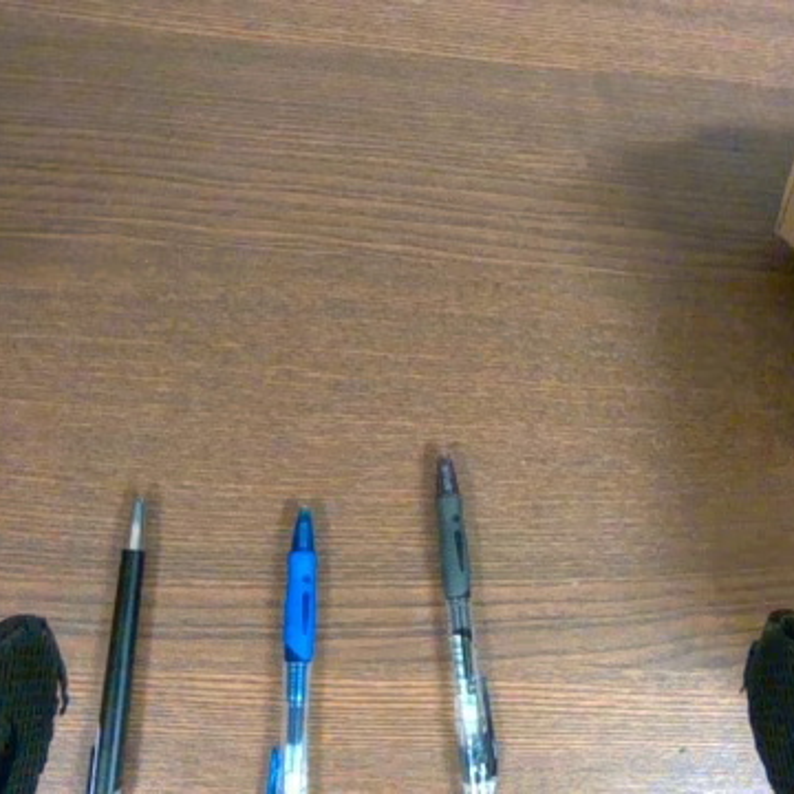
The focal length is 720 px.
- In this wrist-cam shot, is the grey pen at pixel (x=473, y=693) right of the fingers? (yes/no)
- Yes.
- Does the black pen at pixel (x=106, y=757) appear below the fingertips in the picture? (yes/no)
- Yes.
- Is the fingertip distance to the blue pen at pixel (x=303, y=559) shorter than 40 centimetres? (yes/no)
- Yes.
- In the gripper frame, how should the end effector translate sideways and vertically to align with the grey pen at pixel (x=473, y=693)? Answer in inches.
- The gripper should go 0.9 inches right and 6.0 inches down.
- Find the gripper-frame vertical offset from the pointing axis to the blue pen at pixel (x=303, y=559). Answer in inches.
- Go 4.2 inches down.
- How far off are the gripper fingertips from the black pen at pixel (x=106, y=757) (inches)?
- approx 8.8 inches
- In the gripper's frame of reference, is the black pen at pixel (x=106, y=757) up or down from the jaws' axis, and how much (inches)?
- It's 6.4 inches down in the gripper's frame.
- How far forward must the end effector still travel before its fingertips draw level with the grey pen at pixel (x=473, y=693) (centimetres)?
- The grey pen at pixel (x=473, y=693): 12.8 centimetres.
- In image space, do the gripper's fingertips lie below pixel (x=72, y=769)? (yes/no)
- No.
